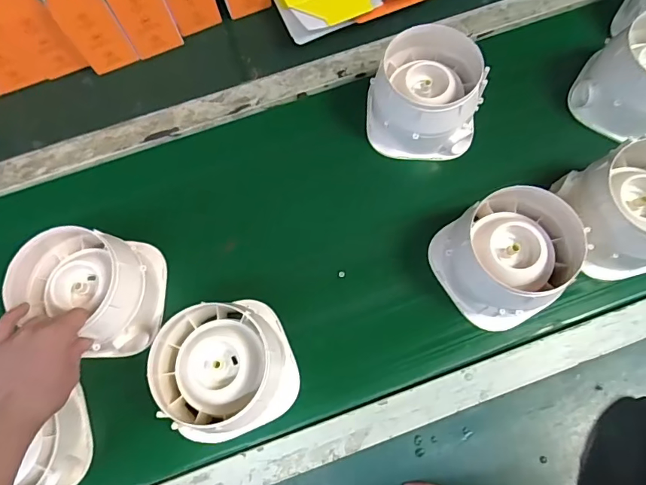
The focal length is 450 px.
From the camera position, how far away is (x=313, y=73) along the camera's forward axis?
0.62 meters

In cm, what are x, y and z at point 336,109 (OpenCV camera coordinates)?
(1.8, -17.9, 61.3)

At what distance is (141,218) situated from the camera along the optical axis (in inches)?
23.73

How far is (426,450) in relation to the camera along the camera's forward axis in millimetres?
470

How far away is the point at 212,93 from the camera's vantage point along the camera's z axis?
2.048ft

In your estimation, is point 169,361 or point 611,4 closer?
point 169,361

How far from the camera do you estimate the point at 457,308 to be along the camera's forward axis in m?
0.52

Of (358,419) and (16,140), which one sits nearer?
(358,419)

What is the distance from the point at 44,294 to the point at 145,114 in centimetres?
26.7

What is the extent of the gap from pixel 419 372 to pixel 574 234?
0.21 metres

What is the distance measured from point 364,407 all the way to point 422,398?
6.4cm

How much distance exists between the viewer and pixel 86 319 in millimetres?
441

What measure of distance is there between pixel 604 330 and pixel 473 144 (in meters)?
0.27

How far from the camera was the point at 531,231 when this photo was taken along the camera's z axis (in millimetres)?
485

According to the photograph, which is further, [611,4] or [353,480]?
[611,4]

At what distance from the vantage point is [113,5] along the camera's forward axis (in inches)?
21.98

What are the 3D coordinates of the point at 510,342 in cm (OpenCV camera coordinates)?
(20.8, 11.0, 50.3)

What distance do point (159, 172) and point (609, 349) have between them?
22.80 inches

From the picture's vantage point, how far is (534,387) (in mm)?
482

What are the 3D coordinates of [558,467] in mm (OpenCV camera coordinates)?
(237, 227, 459)

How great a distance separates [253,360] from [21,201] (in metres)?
0.38
